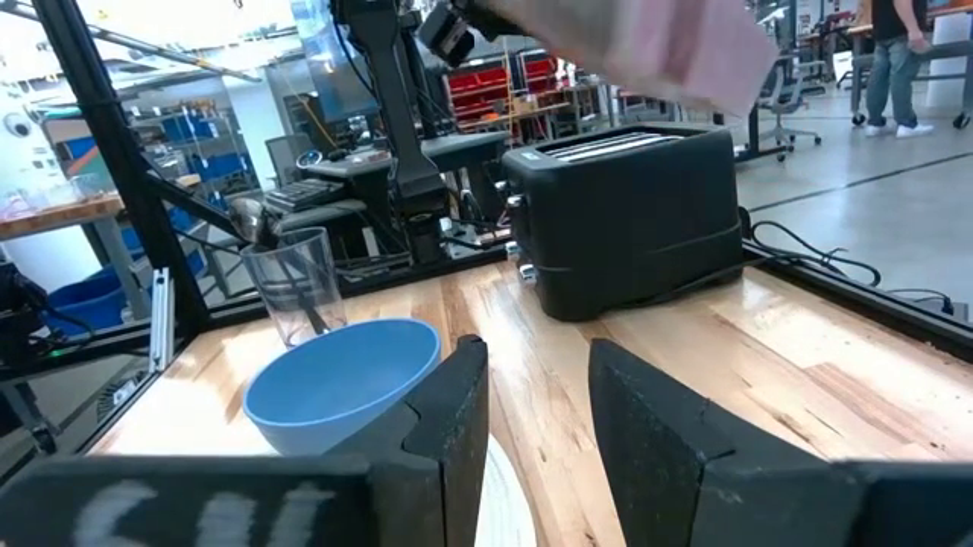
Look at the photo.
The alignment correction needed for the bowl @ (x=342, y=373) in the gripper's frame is 5.8 inches to the left and 7.0 inches down.
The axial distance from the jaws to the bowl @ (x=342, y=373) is 11.1 inches.
